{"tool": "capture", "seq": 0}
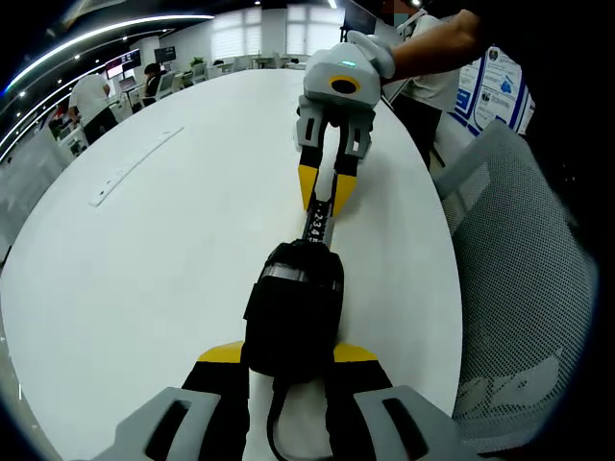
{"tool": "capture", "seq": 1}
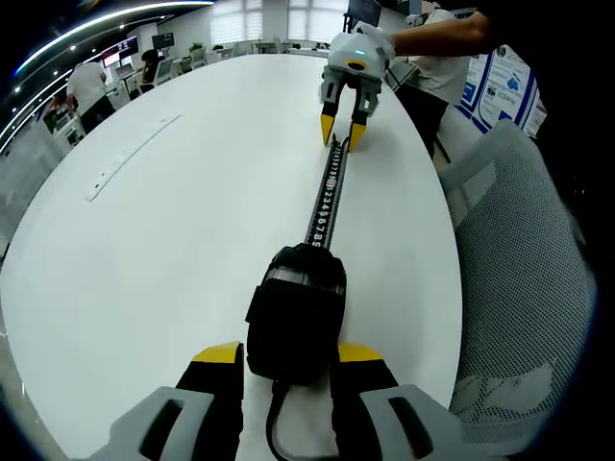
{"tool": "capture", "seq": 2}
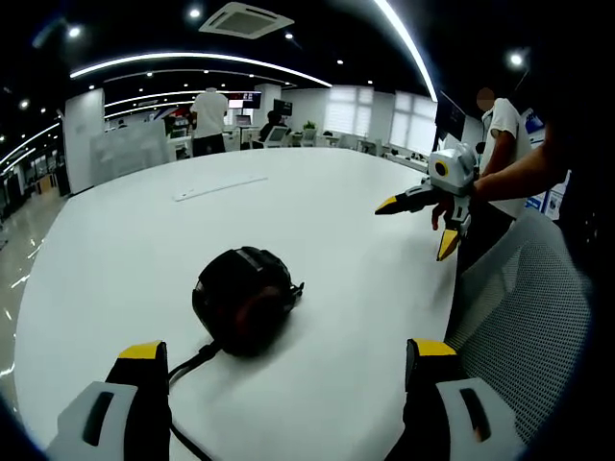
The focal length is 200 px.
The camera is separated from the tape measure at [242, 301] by 14.0 cm.
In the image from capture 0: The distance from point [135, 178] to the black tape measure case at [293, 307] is 40.1 cm.
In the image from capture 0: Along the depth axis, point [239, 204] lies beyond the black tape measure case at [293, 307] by 14.6 cm.
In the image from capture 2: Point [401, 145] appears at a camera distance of 432.2 cm.
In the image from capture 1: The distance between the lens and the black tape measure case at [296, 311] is 9.1 cm.
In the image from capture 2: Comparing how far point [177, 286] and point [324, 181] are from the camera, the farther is point [324, 181].
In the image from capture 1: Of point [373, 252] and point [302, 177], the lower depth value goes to point [373, 252].
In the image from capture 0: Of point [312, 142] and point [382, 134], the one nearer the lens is point [312, 142].
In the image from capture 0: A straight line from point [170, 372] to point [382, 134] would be 52.4 cm long.
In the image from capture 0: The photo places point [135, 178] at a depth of 28.6 cm.
